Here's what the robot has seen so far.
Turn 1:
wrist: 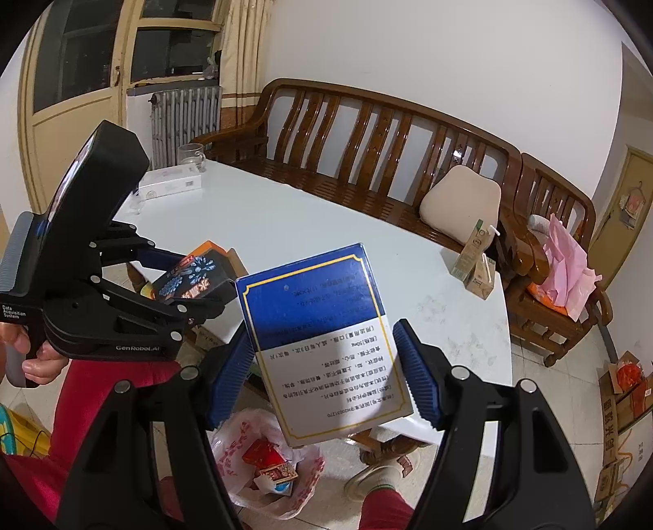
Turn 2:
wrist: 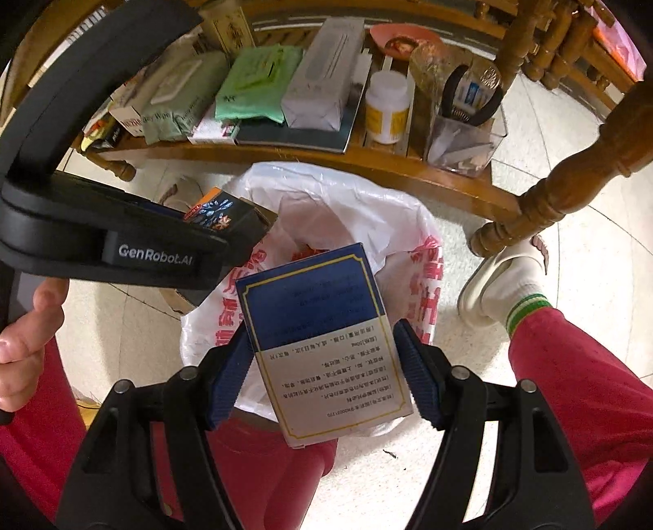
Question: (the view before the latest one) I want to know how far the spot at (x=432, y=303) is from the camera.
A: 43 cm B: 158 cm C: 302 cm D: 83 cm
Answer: A

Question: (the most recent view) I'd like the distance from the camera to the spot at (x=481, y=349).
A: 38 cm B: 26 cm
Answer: A

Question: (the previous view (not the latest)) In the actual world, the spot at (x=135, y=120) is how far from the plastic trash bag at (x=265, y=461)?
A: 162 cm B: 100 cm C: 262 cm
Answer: A

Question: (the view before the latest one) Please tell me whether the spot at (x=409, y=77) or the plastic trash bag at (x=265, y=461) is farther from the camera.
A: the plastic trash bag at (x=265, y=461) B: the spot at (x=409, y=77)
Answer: B

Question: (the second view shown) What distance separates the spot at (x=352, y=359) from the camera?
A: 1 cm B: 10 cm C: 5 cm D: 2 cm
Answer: B

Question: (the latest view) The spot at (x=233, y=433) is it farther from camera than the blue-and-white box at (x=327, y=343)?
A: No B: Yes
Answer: B

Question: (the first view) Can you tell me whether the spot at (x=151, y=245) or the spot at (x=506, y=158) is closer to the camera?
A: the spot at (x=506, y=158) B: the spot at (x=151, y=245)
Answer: B

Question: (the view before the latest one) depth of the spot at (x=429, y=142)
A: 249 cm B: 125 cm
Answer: B

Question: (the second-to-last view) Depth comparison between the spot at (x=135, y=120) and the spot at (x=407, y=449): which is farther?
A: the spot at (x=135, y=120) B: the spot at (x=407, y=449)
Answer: A

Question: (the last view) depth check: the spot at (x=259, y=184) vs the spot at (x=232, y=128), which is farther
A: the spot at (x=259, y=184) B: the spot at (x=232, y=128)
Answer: B

